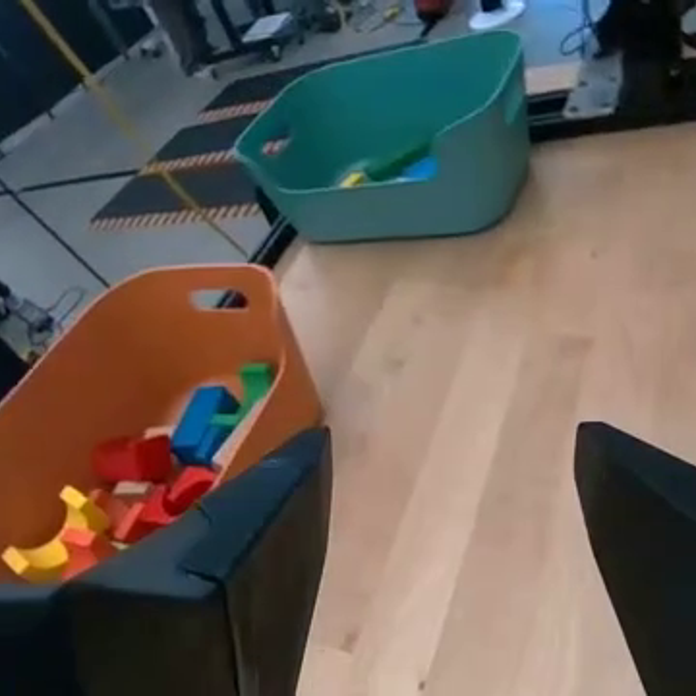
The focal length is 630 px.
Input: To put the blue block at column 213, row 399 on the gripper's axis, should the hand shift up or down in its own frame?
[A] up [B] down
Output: [B] down
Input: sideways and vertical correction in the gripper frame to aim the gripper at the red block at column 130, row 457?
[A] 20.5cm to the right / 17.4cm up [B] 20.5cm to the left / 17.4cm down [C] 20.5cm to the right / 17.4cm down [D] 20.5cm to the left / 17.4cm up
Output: [B] 20.5cm to the left / 17.4cm down
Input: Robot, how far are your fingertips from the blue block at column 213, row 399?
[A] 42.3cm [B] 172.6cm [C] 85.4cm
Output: [A] 42.3cm
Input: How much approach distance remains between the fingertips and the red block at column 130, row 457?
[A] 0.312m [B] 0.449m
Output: [A] 0.312m
